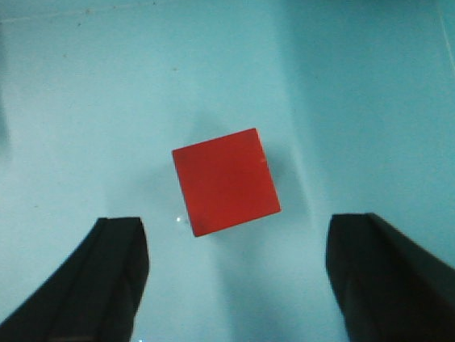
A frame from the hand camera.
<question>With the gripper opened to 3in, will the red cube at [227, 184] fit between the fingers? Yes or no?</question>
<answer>Yes</answer>
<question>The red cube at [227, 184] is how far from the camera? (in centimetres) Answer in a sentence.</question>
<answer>From the lens, the red cube at [227, 184] is about 16.0cm away.</answer>
